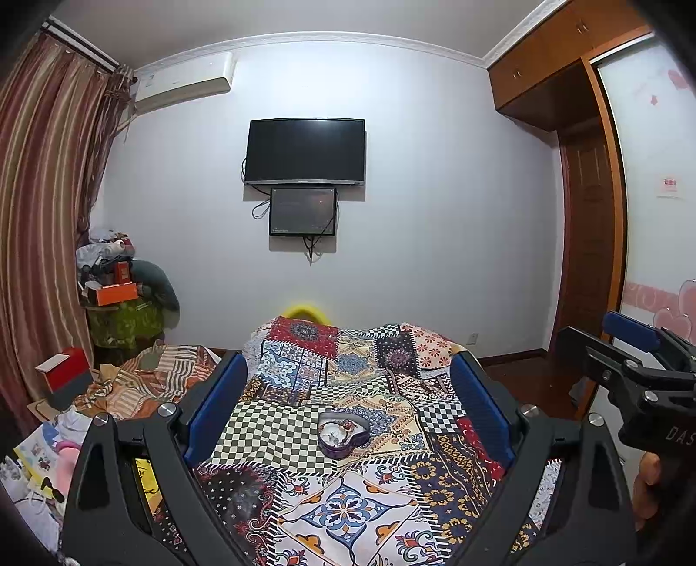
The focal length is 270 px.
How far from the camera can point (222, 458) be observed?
1.166ft

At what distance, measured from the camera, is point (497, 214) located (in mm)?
1690

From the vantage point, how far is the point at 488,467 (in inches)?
12.68

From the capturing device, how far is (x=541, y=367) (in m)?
1.726

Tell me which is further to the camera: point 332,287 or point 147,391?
point 332,287

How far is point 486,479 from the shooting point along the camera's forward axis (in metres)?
0.296

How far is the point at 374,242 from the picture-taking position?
1.650 metres

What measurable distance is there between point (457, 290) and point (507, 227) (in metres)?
0.631

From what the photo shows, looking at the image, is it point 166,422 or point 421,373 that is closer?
point 166,422

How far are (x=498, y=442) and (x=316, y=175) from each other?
1584 mm

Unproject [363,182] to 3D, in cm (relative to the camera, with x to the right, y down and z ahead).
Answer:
(8.9, -58.6, 151.8)

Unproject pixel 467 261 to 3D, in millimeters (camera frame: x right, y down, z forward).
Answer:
(825, -131, 1727)

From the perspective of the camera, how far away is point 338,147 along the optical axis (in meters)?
1.466

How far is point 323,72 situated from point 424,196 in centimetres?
112.8

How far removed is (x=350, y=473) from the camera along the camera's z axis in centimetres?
32.8

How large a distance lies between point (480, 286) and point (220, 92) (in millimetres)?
2350

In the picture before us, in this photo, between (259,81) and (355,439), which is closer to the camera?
(355,439)

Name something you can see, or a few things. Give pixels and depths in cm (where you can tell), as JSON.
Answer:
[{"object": "small purple heart-shaped jewelry box", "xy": [342, 434], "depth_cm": 43.2}, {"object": "striped cloth", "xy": [152, 379], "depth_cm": 83.2}, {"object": "TV", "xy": [304, 150], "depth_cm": 145.1}, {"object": "wooden wardrobe", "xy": [587, 173]}, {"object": "patchwork bedspread", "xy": [348, 500], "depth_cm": 26.6}, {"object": "curtain", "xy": [44, 217]}]
